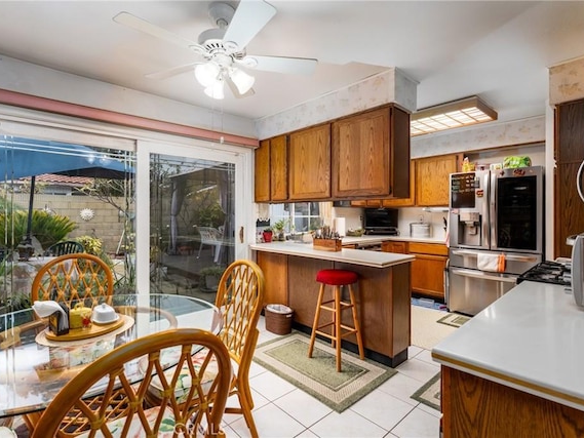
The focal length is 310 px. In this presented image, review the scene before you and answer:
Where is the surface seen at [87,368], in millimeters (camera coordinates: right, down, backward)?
(-449, 329, -659)

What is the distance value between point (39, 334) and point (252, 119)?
3.10 meters

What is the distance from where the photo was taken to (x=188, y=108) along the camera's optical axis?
3.23 m

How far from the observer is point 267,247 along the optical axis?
3.55 metres

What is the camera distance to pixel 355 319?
2.65 metres

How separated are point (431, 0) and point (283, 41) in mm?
893

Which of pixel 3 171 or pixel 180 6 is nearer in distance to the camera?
pixel 180 6

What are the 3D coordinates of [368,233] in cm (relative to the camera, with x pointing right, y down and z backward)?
(129, 24, -523)

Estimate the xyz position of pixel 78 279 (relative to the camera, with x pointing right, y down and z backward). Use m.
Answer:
(-1.65, 0.47, -2.32)

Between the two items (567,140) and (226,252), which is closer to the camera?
(567,140)

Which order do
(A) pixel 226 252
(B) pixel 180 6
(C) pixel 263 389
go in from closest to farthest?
(B) pixel 180 6 → (C) pixel 263 389 → (A) pixel 226 252

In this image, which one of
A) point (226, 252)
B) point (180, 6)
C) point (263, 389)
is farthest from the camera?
point (226, 252)

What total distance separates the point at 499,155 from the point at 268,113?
329 cm

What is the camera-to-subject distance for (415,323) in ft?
11.8

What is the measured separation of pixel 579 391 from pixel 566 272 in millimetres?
1571

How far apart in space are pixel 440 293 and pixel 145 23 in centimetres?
449

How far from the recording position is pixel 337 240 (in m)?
3.22

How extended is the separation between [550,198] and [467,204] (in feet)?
4.06

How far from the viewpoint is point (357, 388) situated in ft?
7.37

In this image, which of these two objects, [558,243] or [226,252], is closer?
[558,243]

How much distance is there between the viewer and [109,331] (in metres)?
1.50

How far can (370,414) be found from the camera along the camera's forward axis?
6.42 ft

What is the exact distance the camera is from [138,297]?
2.21 m
